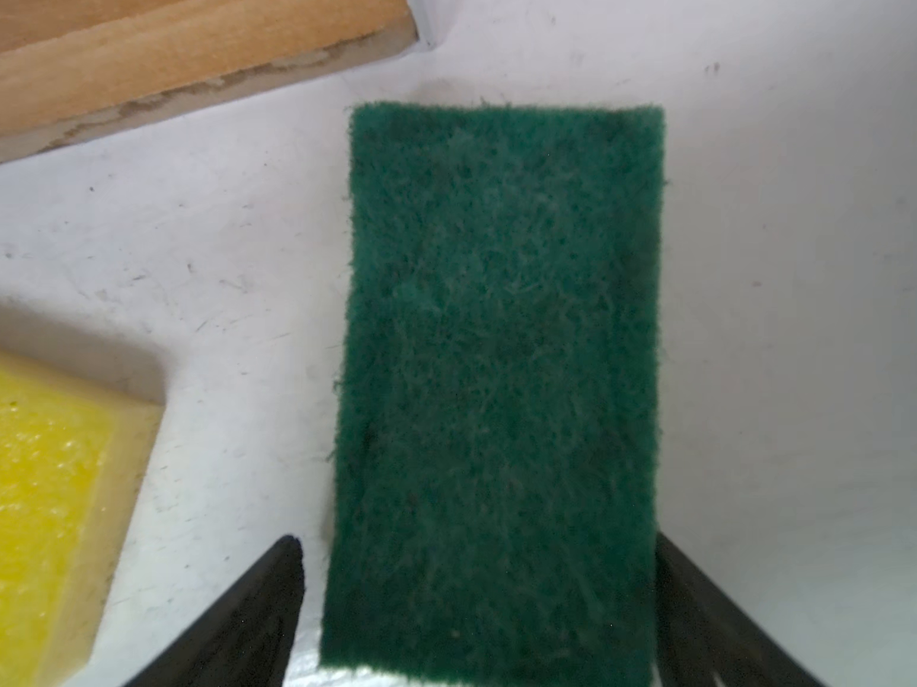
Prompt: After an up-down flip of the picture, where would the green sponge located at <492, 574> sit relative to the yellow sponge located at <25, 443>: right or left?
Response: Right.

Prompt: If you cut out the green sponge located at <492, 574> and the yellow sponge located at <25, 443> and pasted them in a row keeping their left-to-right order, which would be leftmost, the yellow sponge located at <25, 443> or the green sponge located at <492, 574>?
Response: The yellow sponge.

